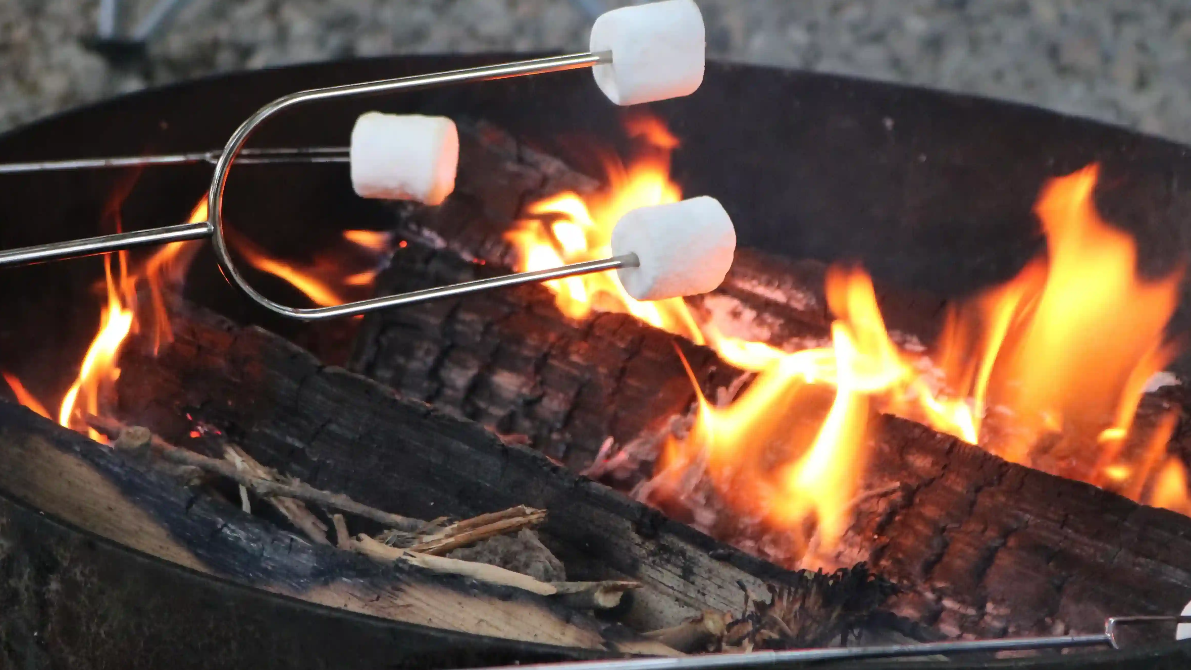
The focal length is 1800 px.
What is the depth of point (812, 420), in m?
0.65
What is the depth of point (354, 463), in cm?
64.8
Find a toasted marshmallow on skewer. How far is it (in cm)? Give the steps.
Position in the image: (675, 248)
Endpoints: (617, 271), (734, 233)
Apparent span = sqrt((734 - 617)**2 + (271 - 233)**2) = 123 px
Actual span ~ 3.8 cm
Distance = focal length * actual span / apparent span = 1800 * 3.8 / 123 = 55.6 cm
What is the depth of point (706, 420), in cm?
66.1
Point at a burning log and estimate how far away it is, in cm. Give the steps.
Position in the image: (422, 464)
Endpoints: (129, 345), (769, 594)
Apparent span = sqrt((769 - 129)**2 + (594 - 345)**2) = 687 px
Actual span ~ 24.6 cm
Distance = focal length * actual span / apparent span = 1800 * 24.6 / 687 = 64.5 cm
